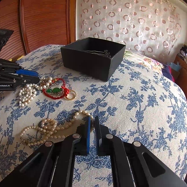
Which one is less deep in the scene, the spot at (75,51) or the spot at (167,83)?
spot at (75,51)
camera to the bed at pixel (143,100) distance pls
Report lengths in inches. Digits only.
6.2
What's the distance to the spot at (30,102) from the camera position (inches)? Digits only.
5.7
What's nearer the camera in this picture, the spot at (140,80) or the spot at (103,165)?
spot at (103,165)
